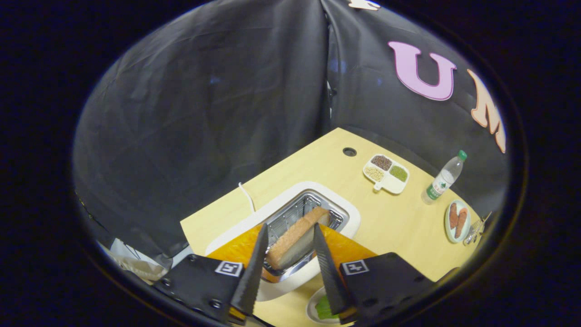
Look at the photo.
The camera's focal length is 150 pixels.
From the viewpoint, pixel (389, 191) is farther than pixel (343, 212) by approximately 202 mm.
The straight-line distance between pixel (343, 212) and pixel (266, 221) is 107 mm.
Going straight from pixel (203, 181) to pixel (273, 211) covers 567 mm.
